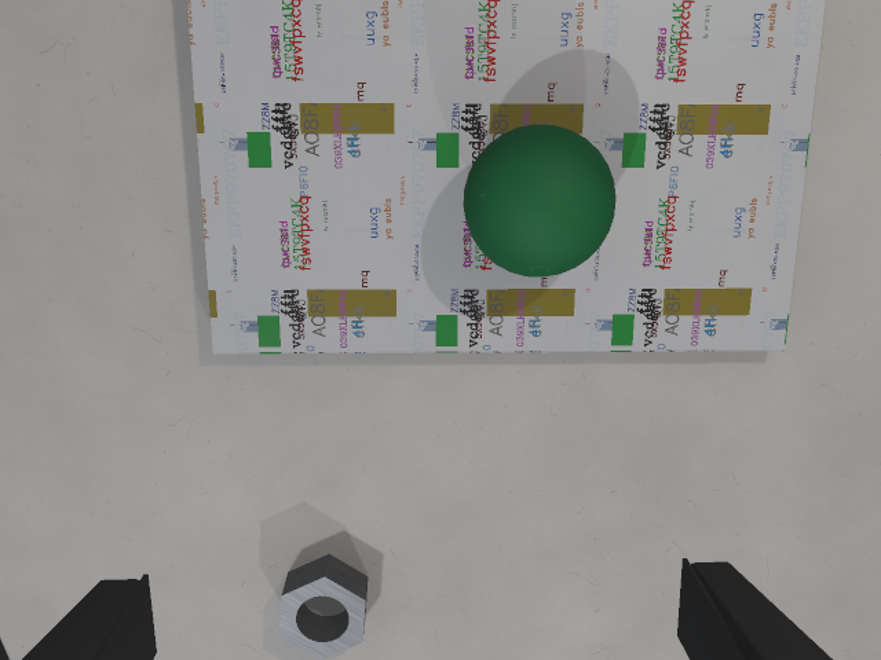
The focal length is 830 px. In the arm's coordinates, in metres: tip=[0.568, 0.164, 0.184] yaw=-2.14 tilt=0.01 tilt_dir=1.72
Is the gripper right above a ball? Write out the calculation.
Ball: pixel (540, 200)
Going straight down, the gripper lands at: (418, 276)
Error right in the picture ≈ 0.042 m
Error up in the picture ≈ 0.038 m
Picture right, in the arm's axes = (cos(yaw), sin(yaw)) = (cos(-2.14), sin(-2.14)) = (-0.539, -0.842)
Picture up, in the arm's axes = (-sin(yaw), cos(yaw)) = (0.842, -0.539)
Move = error right × picture right + error up × picture up = 0.042 × (-0.539, -0.842) + 0.038 × (0.842, -0.539) = (0.009, -0.056) m
Target = tip + move = (0.568, 0.164) + (0.009, -0.056) = (0.577, 0.108) m
Length of the move = √(0.009² + (-0.056)²) = 0.057 m
Lined up (within 0.02 m)? 0.057 ≥ 0.02, so no
